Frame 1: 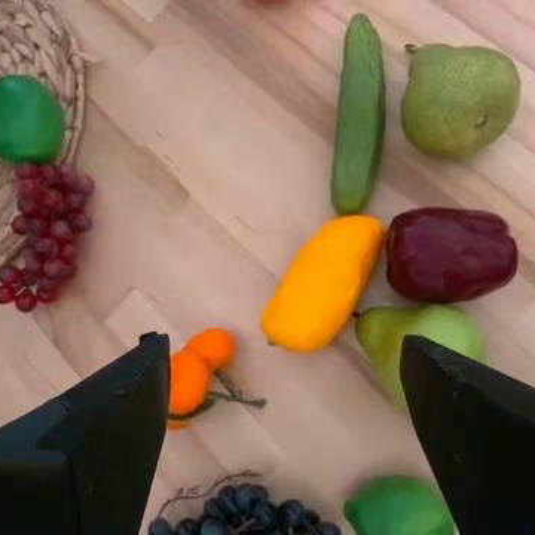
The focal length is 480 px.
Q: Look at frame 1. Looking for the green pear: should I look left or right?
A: Right.
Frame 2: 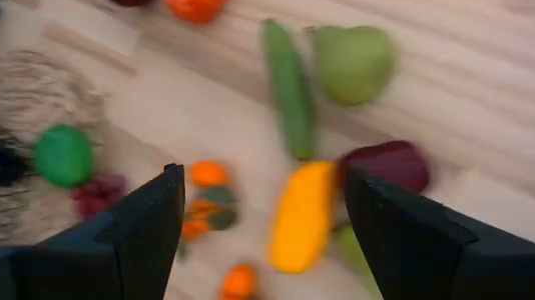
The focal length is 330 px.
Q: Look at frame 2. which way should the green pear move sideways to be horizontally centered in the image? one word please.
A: Left.
